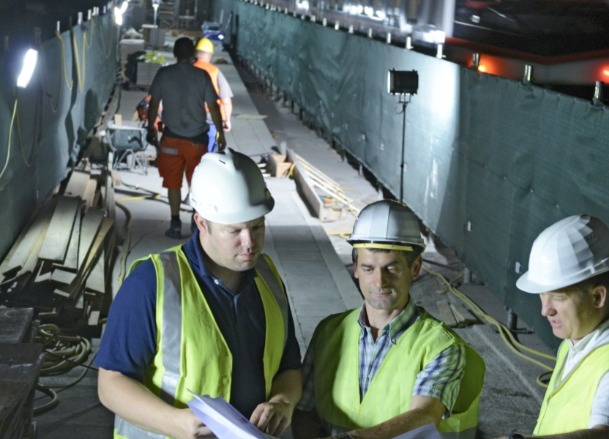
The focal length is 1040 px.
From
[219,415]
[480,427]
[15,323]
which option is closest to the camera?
[219,415]

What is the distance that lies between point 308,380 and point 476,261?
650cm

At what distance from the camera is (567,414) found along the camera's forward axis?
3.00m

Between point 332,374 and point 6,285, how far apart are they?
6018mm

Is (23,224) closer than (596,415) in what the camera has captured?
No

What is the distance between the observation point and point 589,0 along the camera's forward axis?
587 inches

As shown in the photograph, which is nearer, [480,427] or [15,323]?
[15,323]

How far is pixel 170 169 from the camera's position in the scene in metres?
11.3

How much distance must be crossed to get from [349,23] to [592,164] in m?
16.6

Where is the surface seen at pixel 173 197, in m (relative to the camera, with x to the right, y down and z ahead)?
(-1.43, -0.24, 11.37)

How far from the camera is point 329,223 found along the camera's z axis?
1358 centimetres

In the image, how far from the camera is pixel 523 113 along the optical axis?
28.0ft

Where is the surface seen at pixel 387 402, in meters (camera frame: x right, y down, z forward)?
(0.26, 0.57, 3.24)

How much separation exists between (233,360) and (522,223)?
219 inches

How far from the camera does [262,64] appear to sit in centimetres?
3200

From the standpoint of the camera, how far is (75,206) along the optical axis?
34.9ft

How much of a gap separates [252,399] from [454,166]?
7.65 m

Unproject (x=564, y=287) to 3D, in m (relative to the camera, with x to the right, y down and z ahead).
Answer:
(0.76, 0.20, 3.05)

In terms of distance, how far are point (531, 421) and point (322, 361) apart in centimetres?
396

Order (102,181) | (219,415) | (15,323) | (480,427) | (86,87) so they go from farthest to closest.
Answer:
(86,87) → (102,181) → (480,427) → (15,323) → (219,415)

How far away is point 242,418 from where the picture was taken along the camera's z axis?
2.93 meters

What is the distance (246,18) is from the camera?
37.7m

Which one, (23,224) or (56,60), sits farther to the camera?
(56,60)
